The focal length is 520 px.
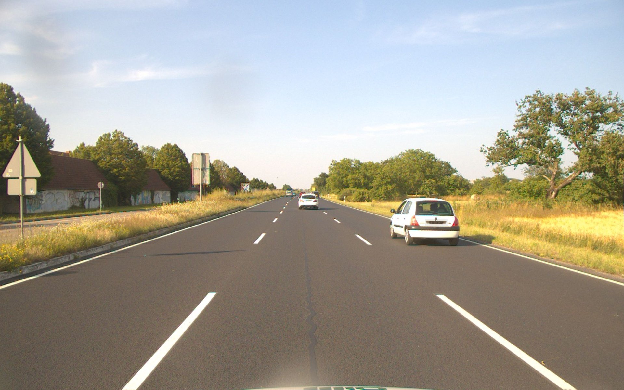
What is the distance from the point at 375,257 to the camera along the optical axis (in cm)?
1293

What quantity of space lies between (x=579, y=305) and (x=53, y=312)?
7.15 m

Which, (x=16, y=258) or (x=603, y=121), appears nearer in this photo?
(x=16, y=258)

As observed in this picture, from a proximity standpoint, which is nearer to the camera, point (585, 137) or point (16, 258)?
point (16, 258)

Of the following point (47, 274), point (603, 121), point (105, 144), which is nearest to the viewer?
point (47, 274)

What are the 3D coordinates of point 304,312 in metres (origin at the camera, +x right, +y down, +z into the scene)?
(-0.17, 1.52, 6.95)

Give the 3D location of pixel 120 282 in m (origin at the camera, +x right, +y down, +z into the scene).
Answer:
(-3.42, 1.51, 9.12)

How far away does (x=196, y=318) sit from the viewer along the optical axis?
6.44 meters

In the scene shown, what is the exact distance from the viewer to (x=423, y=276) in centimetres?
1004

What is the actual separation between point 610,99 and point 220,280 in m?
36.6

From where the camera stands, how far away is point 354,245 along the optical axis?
1598cm

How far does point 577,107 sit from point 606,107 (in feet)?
6.71

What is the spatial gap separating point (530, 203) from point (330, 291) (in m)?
31.3

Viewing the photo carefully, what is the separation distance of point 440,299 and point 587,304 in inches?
80.4

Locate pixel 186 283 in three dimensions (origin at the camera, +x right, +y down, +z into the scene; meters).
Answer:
(-2.25, 1.50, 9.05)

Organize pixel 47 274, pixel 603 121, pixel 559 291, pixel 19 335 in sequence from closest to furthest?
pixel 19 335 → pixel 559 291 → pixel 47 274 → pixel 603 121

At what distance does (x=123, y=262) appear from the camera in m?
11.7

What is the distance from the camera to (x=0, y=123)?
4679 centimetres

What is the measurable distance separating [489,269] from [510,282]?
1.63 meters

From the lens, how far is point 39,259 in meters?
10.7

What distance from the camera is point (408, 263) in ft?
38.7

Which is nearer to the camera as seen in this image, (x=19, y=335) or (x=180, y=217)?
(x=19, y=335)

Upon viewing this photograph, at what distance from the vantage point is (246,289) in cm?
853
